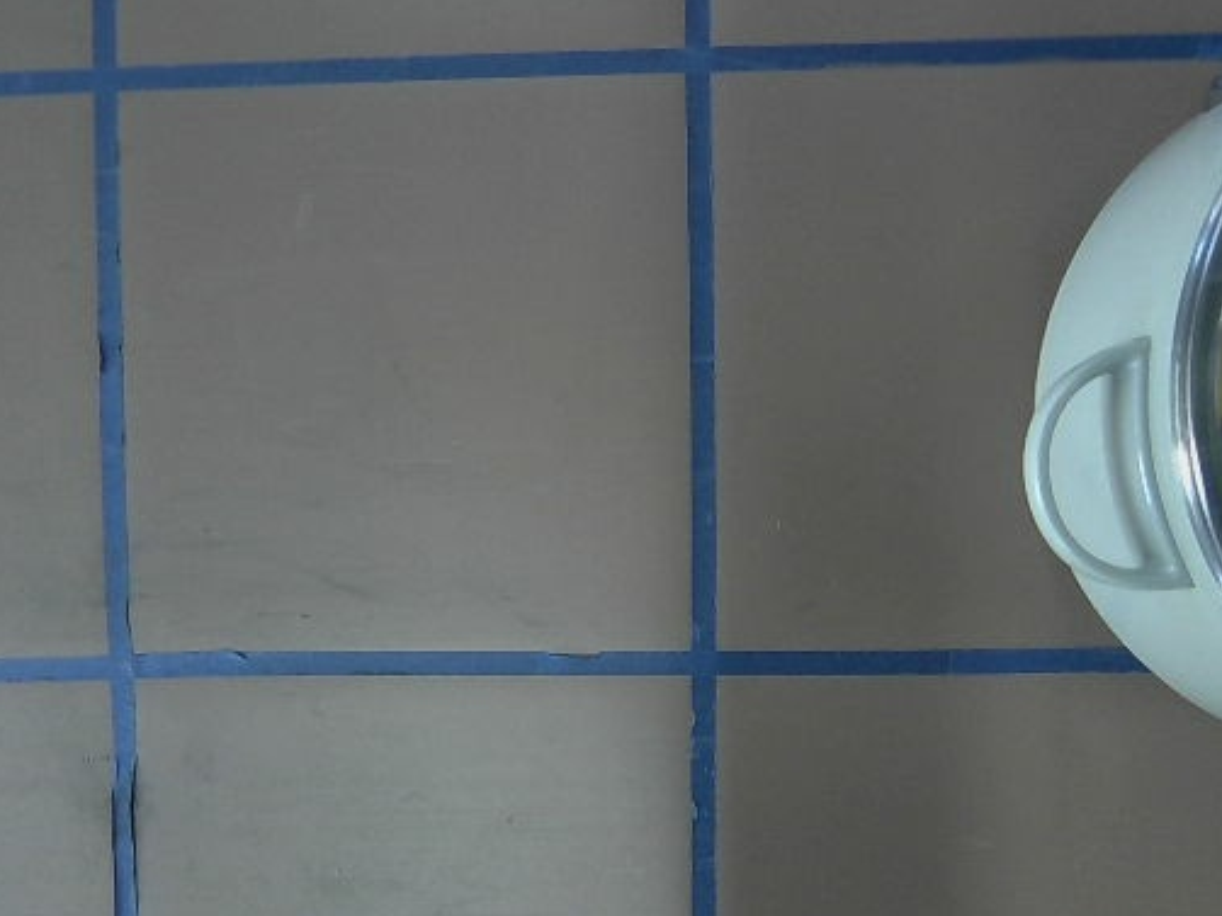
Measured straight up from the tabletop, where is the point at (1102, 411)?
about 10.7 cm
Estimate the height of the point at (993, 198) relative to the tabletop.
about 0.0 cm
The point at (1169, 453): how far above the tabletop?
about 13.2 cm
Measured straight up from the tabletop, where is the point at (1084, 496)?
about 9.4 cm
